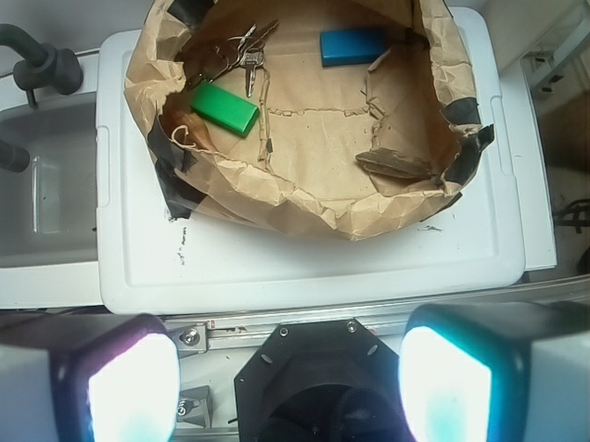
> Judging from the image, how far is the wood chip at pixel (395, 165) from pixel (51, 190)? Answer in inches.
Close to 14.4 inches.
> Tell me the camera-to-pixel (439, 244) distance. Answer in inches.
It's about 11.8 inches away.
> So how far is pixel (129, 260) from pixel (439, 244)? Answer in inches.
About 12.1 inches.
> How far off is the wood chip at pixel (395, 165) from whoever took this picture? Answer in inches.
Close to 11.1 inches.
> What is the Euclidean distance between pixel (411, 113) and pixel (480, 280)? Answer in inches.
That's roughly 7.0 inches.
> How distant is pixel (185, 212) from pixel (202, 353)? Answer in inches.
Somewhere around 5.5 inches.
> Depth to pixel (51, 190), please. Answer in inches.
Looks like 12.5 inches.
